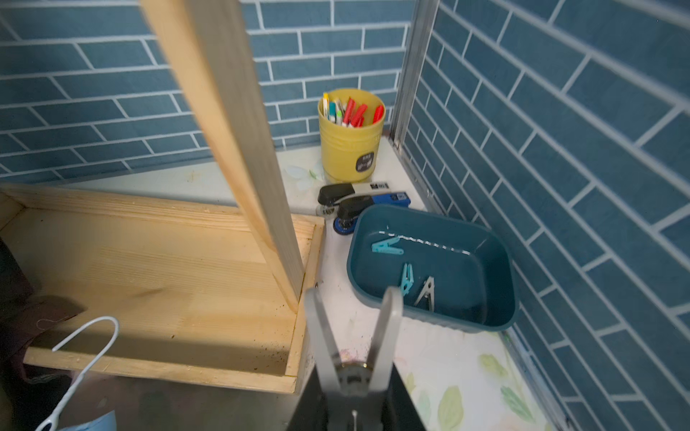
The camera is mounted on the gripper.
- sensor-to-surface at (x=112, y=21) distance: 37.8 centimeters
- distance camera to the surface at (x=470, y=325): 33.5 centimeters
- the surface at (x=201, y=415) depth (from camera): 30.3 centimeters
